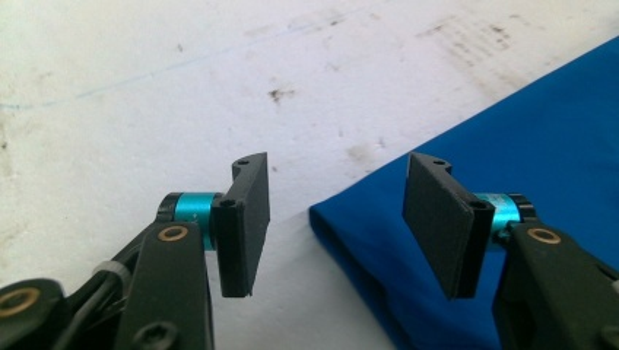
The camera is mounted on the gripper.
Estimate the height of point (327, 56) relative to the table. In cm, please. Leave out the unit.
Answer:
0.0
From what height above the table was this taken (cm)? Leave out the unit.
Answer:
11.8
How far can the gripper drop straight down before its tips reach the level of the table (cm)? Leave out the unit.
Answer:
2.5
